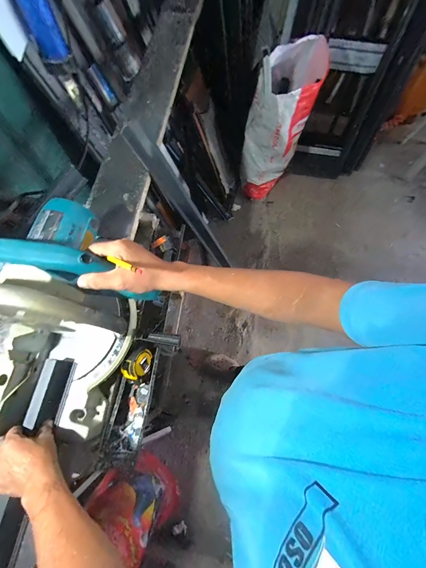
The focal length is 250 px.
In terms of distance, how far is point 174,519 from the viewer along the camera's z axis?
1.171 metres

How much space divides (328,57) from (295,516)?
1.843 meters

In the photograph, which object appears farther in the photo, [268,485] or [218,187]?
[218,187]

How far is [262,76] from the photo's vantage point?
1091mm

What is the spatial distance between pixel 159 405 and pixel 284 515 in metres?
1.221

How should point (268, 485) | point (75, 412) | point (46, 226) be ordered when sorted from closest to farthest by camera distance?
1. point (268, 485)
2. point (46, 226)
3. point (75, 412)

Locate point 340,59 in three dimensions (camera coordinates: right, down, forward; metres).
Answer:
(0.741, -1.302, 1.427)

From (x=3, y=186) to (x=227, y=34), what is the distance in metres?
1.384

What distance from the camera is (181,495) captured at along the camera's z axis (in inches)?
47.47

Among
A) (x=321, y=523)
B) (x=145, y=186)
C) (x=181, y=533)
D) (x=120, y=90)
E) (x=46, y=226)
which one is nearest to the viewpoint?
(x=321, y=523)

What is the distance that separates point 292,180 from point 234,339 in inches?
44.31

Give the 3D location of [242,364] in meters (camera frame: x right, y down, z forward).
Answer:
(0.163, 0.447, 1.374)

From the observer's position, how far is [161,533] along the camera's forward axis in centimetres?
114.4

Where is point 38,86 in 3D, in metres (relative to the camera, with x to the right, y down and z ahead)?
(-0.567, -0.643, 0.799)

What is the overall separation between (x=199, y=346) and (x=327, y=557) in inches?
50.00

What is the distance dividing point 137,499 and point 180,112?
5.514 ft

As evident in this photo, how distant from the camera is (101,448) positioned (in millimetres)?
554

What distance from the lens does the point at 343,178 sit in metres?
2.119

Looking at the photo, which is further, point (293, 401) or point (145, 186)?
point (145, 186)

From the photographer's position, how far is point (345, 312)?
0.994 ft

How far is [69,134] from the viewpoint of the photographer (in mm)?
949

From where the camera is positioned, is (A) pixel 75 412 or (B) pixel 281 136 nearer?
(A) pixel 75 412

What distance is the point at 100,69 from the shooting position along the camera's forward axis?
957 mm
